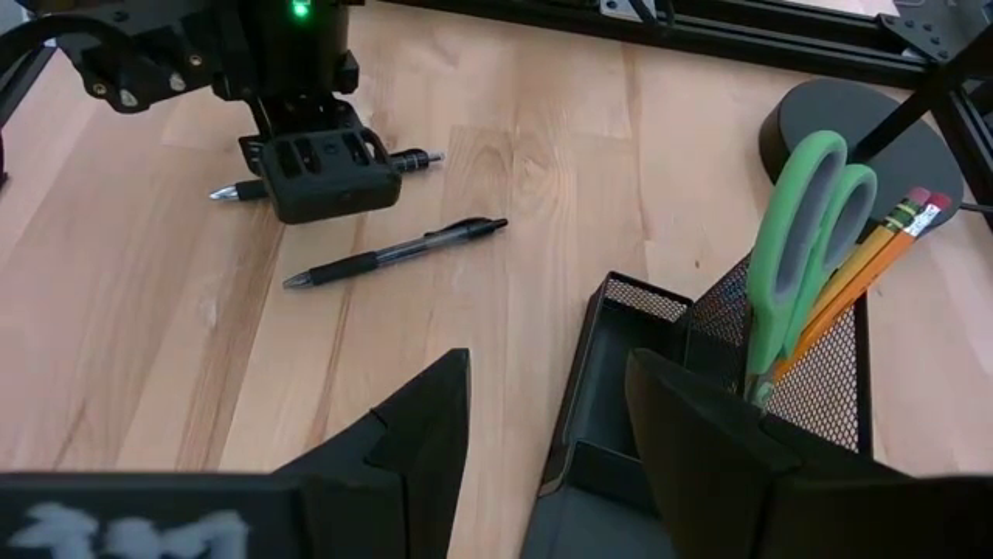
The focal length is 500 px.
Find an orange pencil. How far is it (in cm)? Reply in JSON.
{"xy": [939, 201], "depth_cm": 21.1}
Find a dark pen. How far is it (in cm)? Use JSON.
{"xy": [474, 227], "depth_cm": 32.2}
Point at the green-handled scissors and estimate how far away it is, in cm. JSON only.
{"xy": [823, 201], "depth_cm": 19.1}
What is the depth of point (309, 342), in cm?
27.9
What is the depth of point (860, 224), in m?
0.212
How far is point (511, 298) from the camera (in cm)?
31.1
